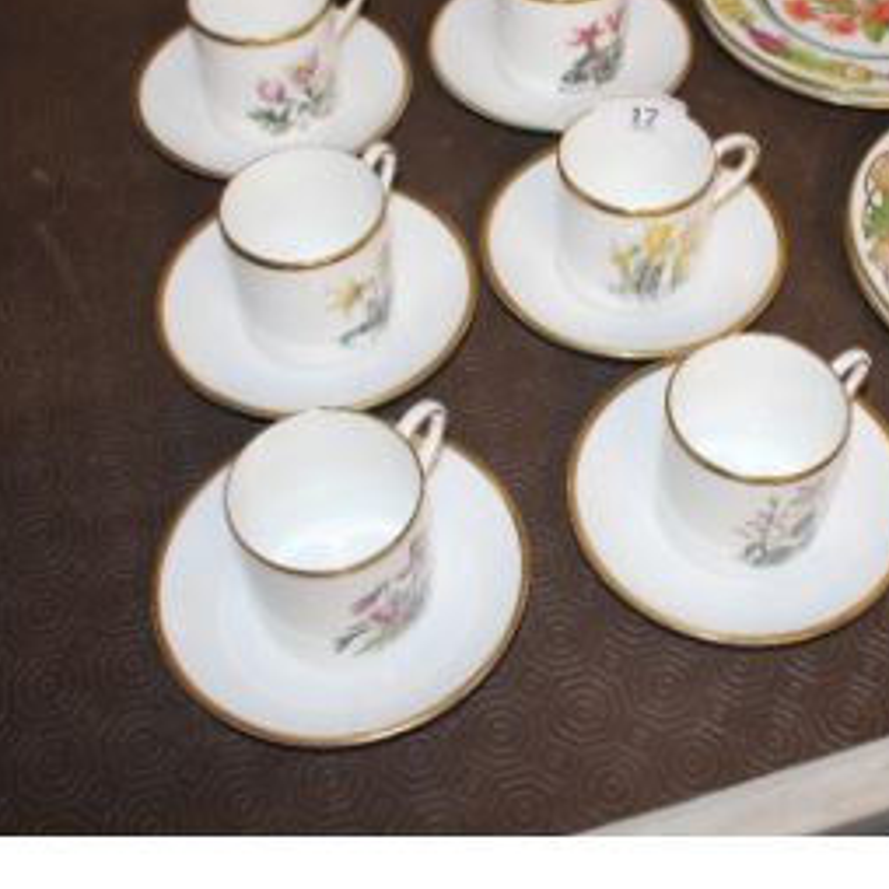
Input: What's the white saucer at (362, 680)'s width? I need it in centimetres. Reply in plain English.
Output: For the white saucer at (362, 680), the width is 12.8cm.
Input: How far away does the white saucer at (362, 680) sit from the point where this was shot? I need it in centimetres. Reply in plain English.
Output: From the viewpoint of this photo, the white saucer at (362, 680) is 74.0cm away.
